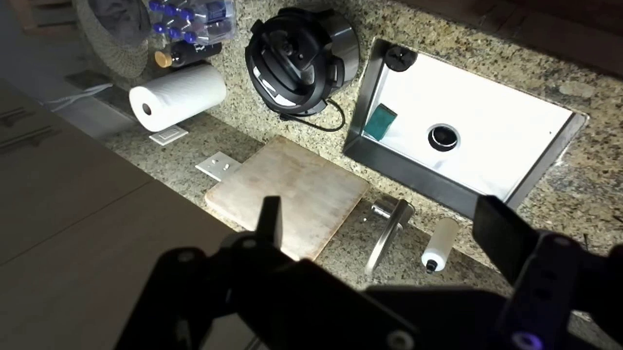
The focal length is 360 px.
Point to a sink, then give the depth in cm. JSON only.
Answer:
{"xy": [403, 167], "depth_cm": 117.5}

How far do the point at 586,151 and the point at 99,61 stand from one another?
1.604m

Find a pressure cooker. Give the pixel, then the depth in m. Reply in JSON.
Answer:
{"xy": [292, 61], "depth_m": 0.774}

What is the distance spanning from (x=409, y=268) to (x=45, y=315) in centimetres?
84.5

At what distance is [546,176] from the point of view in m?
0.869

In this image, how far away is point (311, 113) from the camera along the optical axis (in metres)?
0.890

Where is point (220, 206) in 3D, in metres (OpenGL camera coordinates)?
(-0.264, -0.088, -1.008)

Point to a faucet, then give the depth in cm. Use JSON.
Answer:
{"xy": [389, 236], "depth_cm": 83.2}

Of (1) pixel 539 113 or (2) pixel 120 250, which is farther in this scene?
(1) pixel 539 113

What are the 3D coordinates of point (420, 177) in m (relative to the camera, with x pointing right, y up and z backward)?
(0.345, -0.007, -1.152)

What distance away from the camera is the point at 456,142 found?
43.37 inches

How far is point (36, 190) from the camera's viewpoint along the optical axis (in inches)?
23.57

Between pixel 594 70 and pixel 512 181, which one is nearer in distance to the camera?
pixel 594 70

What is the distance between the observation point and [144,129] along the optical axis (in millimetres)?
1275

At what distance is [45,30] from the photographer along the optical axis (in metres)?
1.319

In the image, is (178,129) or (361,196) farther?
(178,129)

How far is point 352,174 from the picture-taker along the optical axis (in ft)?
3.884

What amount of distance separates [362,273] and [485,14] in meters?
0.750

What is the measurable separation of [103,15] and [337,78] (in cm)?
90.4

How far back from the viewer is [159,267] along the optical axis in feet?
0.341
